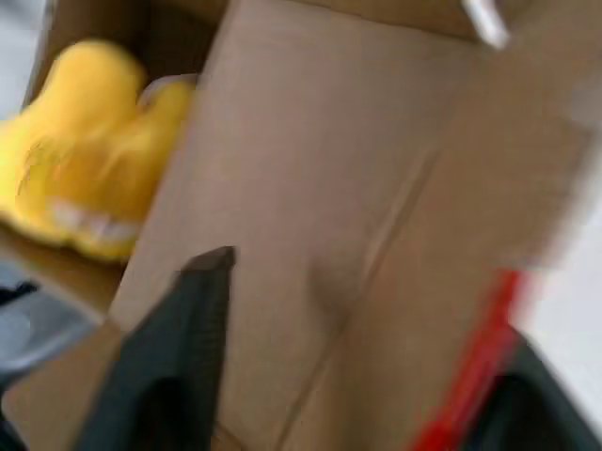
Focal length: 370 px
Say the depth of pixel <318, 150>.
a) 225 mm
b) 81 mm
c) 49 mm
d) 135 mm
d) 135 mm
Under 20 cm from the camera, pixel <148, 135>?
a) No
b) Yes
b) Yes
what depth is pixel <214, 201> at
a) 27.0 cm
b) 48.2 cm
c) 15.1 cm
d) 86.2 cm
c) 15.1 cm
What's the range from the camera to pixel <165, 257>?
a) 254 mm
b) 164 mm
b) 164 mm
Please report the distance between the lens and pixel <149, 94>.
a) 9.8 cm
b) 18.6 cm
b) 18.6 cm
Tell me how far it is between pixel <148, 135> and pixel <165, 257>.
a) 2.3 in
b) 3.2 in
a) 2.3 in
